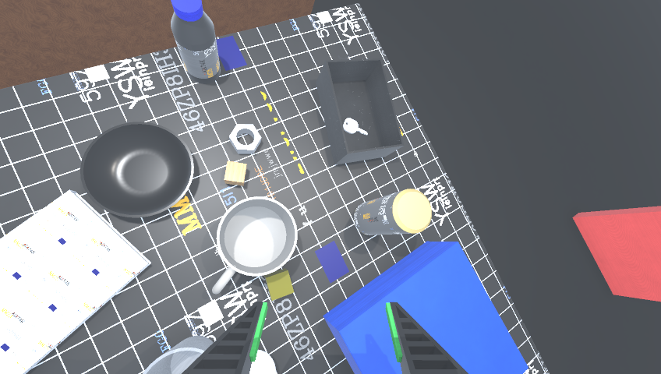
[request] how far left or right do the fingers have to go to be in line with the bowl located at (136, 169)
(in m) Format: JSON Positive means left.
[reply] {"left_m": 0.252}
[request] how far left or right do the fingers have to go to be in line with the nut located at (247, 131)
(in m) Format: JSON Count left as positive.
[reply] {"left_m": 0.119}
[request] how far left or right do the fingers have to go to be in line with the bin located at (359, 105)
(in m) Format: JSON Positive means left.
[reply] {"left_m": -0.054}
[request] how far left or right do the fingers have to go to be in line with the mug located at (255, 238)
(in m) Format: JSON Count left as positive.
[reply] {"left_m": 0.103}
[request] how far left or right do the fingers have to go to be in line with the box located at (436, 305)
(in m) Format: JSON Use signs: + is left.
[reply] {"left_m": -0.145}
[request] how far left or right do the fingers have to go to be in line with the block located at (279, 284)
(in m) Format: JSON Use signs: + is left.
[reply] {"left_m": 0.065}
